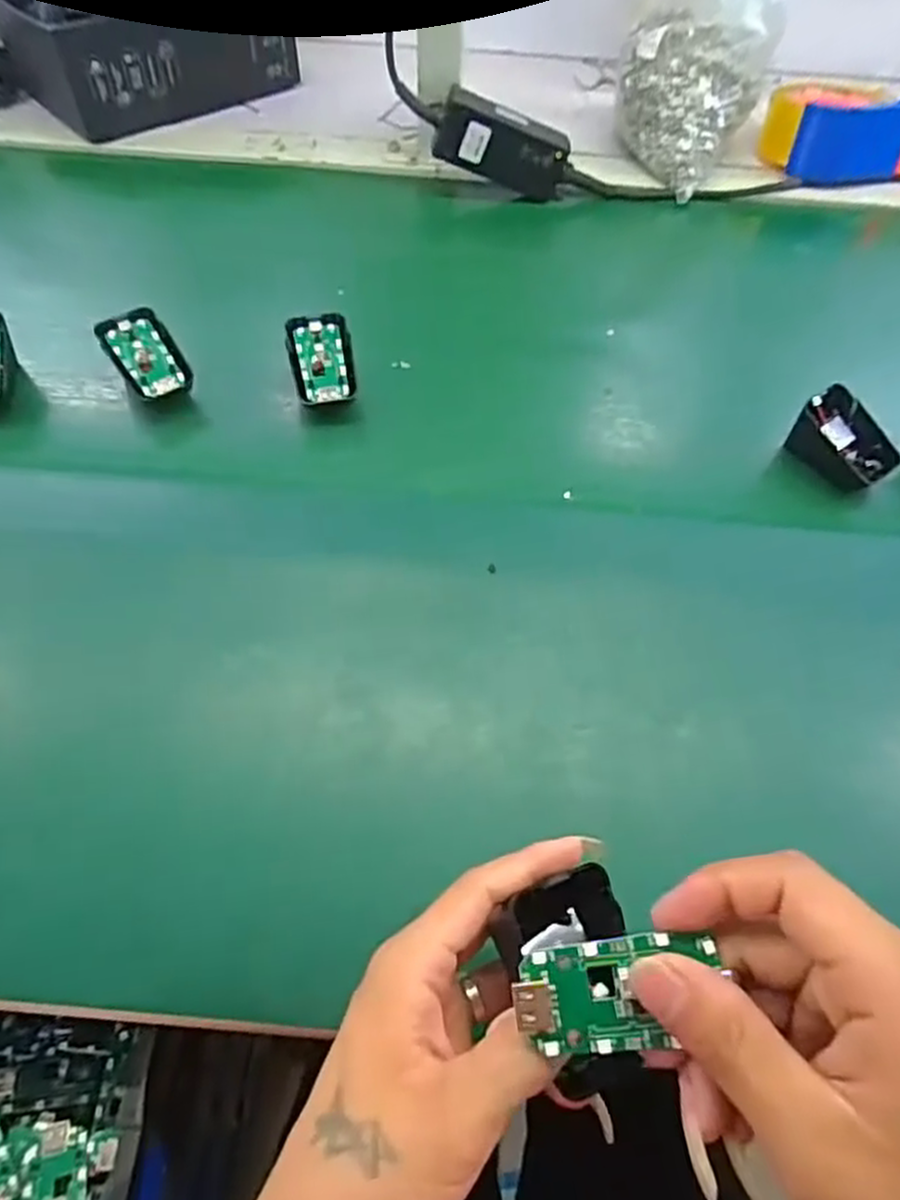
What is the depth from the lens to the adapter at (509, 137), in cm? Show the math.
Edges: (440, 120), (564, 175)
True span parallel to the image plane ≈ 12.0 cm
Apparent span = √((564 − 440)² + (175 − 120)²) = 136 px
Focal length ≈ 730 px
Depth = focal length × true span ÷ apparent span = 730 × 12.0 ÷ 136 = 64.4 cm
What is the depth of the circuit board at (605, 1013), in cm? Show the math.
Edges: (511, 995), (729, 977)
True span parallel to the image plane ≈ 6.6 cm
Apparent span = √((729 − 511)² + (995 − 977)²) = 219 px
Depth = focal length × true span ÷ apparent span = 730 × 6.6 ÷ 219 = 22.0 cm
